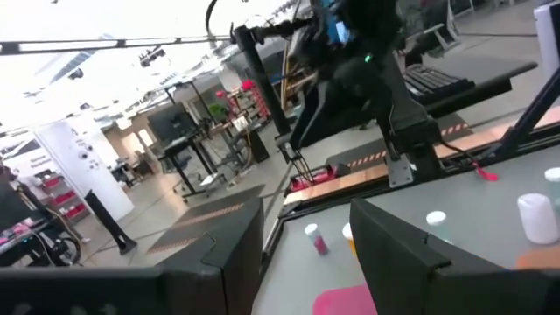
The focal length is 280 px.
Operator: With the gripper at the image centre, which of its sides is more likely to bump the bottle at 534,202, left or right?
Robot: right
Operator: If I draw an arrow from the gripper to the bottle at 534,202, does it point left or right?
Robot: right
